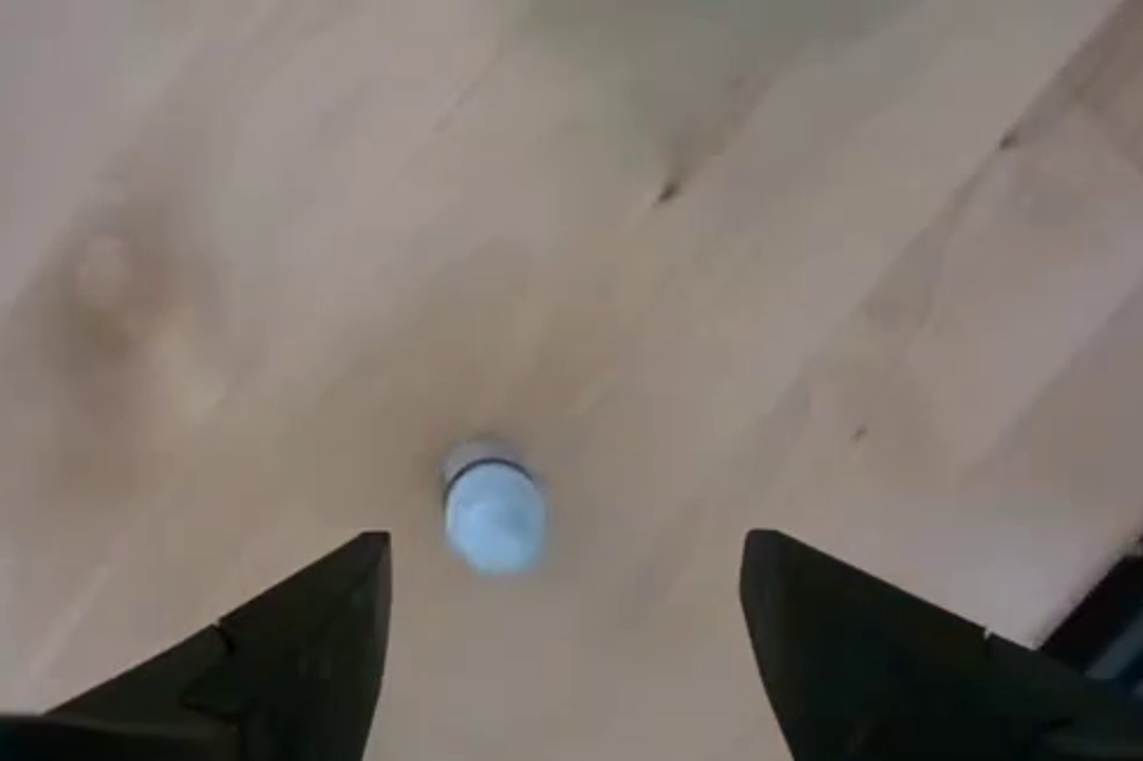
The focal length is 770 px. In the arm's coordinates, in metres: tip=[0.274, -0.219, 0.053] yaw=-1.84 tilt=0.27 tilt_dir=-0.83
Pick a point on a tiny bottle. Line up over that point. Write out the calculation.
Tiny bottle: at (491, 512)
Where the gripper would land: (507, 519)
Error right in the picture ~ -0.002 m
Error up in the picture ~ 0.000 m
Picture right, in the arm's axes = (cos(yaw), sin(yaw)) = (cos(-1.84), sin(-1.84)) = (-0.266, -0.964)
Picture up, in the arm's axes = (-sin(yaw), cos(yaw)) = (0.964, -0.266)
Move = error right * picture right + error up * picture up = -0.002 * (-0.266, -0.964) + 0.000 * (0.964, -0.266) = (0.001, 0.002) m
Goal = tip + move = (0.274, -0.219) + (0.001, 0.002) = (0.275, -0.217) m
Distance to move = sqrt(0.001**2 + 0.002**2) = 0.002 m
Lined up before moving (within 0.02 m)? 0.002 < 0.02, so yes
